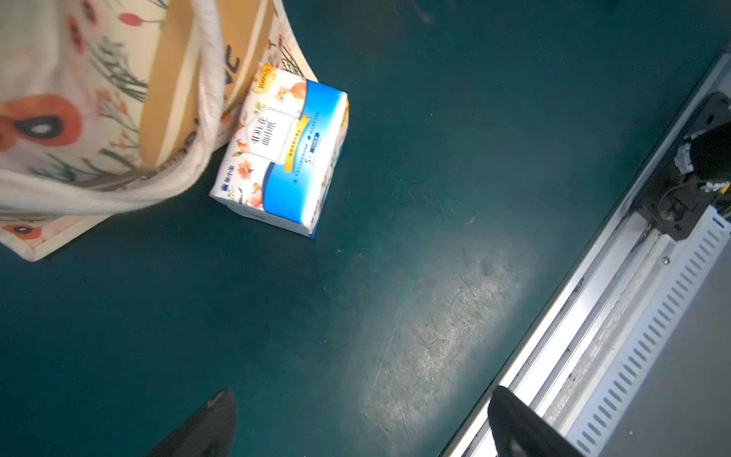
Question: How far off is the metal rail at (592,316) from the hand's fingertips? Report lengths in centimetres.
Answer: 34.2 cm away.

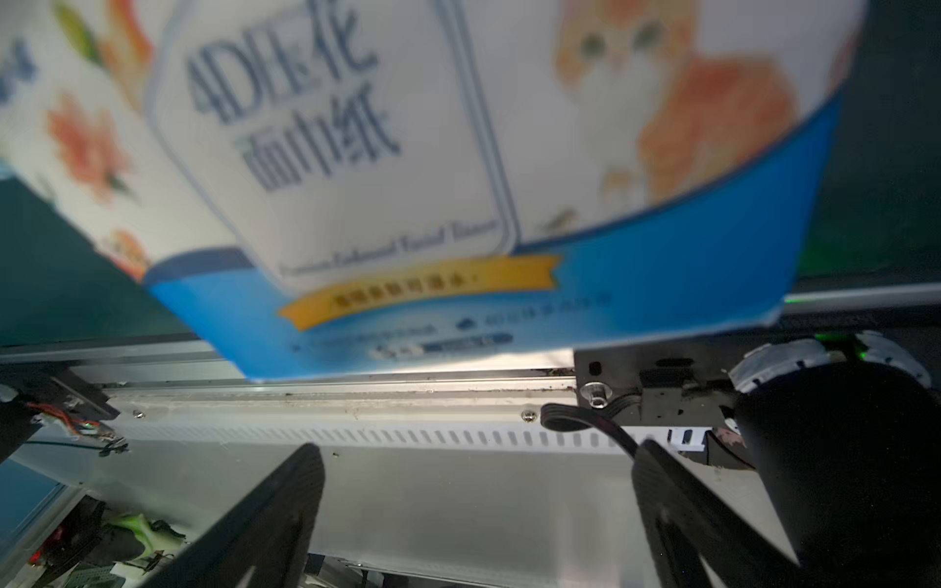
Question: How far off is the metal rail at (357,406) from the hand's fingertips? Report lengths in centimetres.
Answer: 16.2 cm away.

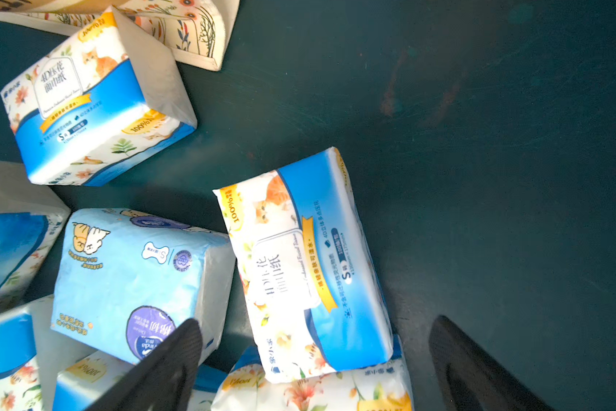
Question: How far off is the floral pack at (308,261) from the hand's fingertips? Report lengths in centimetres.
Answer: 6.0 cm away.

